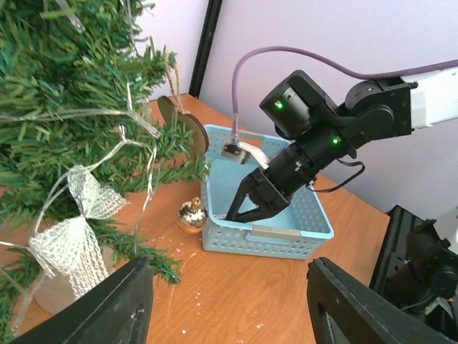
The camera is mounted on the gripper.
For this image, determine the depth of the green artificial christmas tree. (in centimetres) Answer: 17.1 cm
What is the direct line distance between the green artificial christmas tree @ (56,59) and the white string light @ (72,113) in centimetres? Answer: 3.3 cm
